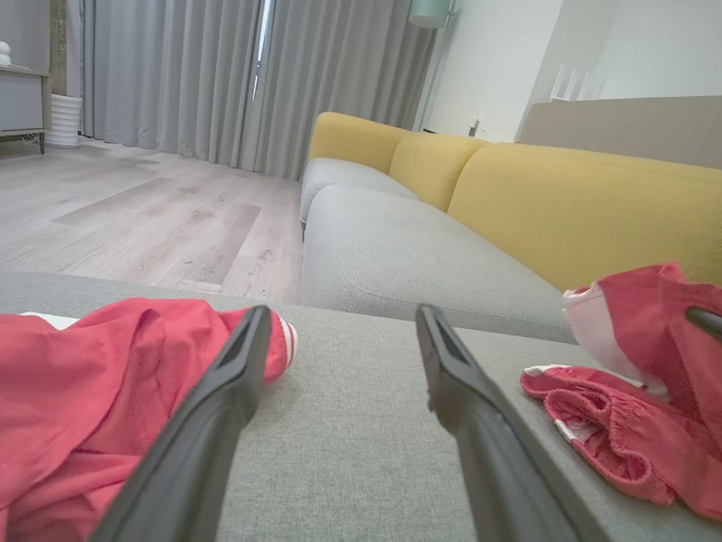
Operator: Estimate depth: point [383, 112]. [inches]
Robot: 137.9 inches from the camera.
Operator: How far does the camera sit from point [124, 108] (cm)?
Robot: Its depth is about 313.3 centimeters.
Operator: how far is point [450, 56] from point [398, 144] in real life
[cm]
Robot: approx 87.6 centimeters
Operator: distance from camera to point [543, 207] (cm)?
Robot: Point [543, 207] sits about 108.5 centimeters away.
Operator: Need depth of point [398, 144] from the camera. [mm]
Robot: About 2721 millimeters from the camera.
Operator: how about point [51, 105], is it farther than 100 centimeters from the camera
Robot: Yes.
